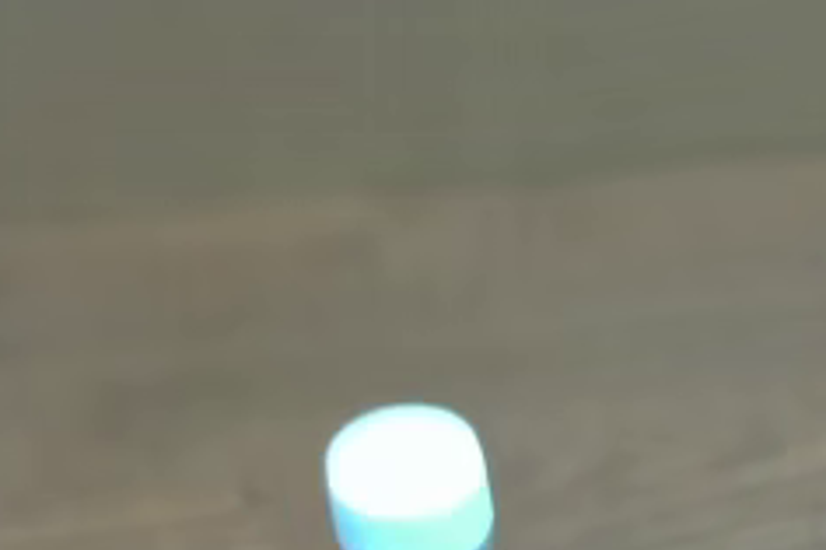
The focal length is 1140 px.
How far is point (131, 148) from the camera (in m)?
0.581
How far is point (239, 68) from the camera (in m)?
0.564
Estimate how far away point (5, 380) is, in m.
0.466
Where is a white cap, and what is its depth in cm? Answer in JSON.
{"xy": [404, 464], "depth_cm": 21.0}
